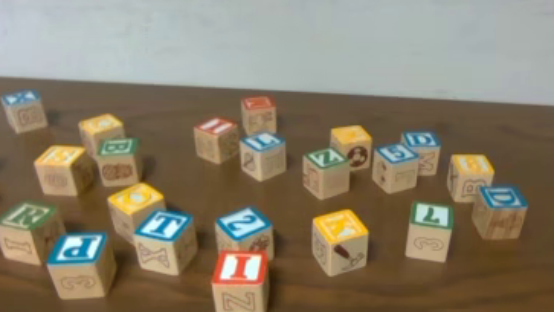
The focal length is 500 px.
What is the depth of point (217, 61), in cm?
58.9
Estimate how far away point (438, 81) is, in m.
0.593
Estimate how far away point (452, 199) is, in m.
0.421
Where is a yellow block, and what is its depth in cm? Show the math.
Location: (341, 225)
Edge pixels: (321, 231), (360, 221)
Apparent size = √((360 - 321)² + (231 - 221)²) = 40 px
True size ≈ 2.7 cm
Depth = focal length · true size / apparent size = 500 · 2.7 / 40 = 33.8 cm
